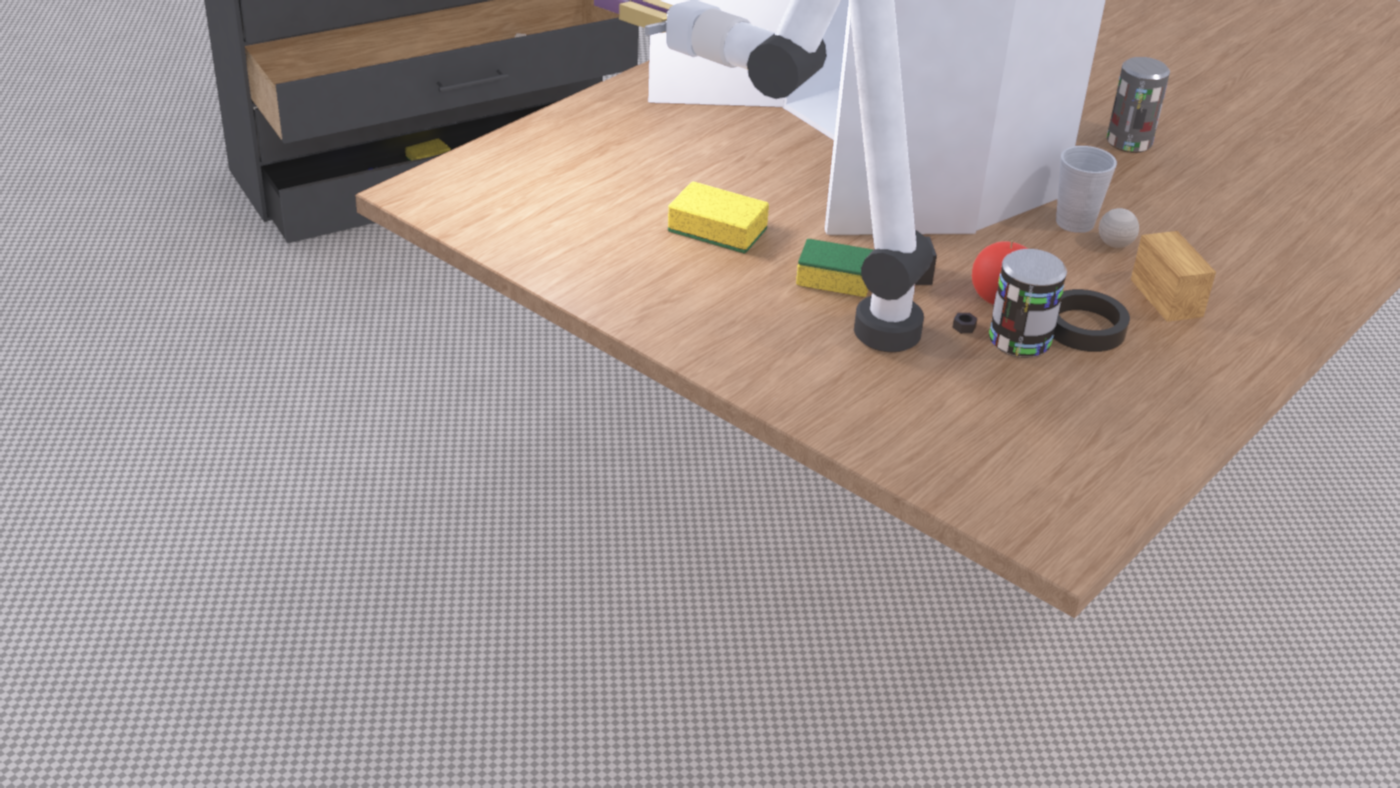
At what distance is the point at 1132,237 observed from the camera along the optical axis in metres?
2.11

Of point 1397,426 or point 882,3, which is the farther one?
point 1397,426

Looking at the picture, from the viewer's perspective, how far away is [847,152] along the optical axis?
80.76 inches

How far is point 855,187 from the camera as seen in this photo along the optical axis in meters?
2.08

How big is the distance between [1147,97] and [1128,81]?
0.114 ft

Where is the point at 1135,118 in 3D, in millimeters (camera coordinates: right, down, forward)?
(614, -389, 2307)

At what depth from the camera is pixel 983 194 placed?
2121mm

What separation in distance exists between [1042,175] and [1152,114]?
244 mm

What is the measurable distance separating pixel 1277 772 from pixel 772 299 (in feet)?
4.26

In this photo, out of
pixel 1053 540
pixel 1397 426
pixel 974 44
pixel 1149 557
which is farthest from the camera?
pixel 1397 426

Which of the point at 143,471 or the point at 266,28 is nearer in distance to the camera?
the point at 143,471

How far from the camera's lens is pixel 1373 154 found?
2373mm

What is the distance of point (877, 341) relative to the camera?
6.282 feet

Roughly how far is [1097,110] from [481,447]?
139.1 centimetres

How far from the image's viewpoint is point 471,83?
3634 mm

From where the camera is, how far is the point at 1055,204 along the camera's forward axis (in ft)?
7.27

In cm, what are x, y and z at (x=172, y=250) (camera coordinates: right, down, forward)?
(-120.3, -32.7, 373.1)
